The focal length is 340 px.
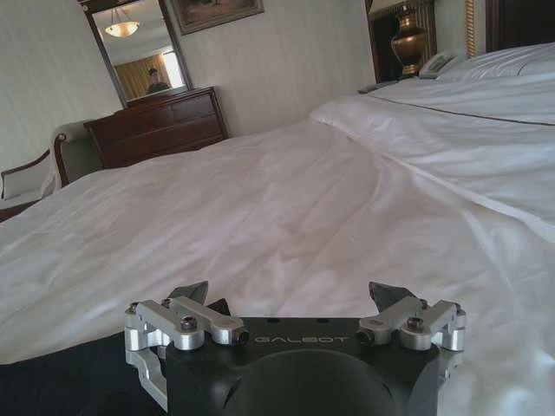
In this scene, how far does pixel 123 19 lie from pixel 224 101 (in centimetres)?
111.9

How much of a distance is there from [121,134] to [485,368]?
3.175 meters

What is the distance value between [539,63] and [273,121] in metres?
2.596

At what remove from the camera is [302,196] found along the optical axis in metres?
0.642

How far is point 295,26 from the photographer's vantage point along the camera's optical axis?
10.460 feet

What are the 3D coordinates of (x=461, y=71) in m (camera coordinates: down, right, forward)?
(-0.579, 0.780, 1.396)

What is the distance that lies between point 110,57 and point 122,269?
3.231 m

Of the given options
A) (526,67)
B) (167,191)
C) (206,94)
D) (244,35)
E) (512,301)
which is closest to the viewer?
(512,301)

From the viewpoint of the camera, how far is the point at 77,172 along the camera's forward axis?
2.909m

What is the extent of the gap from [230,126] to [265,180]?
2832mm

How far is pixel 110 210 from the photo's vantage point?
0.890 meters

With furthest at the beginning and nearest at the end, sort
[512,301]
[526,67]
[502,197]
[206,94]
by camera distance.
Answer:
[206,94] → [526,67] → [502,197] → [512,301]

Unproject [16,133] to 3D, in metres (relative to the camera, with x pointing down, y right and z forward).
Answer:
(-0.766, -2.526, 3.306)

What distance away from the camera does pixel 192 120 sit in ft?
9.691

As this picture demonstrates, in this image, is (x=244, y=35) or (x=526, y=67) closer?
(x=526, y=67)

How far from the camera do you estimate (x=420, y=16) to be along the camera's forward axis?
6.824ft

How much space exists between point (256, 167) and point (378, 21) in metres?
2.887

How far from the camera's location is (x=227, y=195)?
75.2cm

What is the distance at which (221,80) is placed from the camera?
3.300 meters

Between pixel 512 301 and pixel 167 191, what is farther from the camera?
pixel 167 191

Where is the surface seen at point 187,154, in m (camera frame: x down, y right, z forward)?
(-0.246, -0.377, 1.488)

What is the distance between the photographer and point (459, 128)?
0.644 meters

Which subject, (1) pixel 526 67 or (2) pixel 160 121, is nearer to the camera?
(1) pixel 526 67
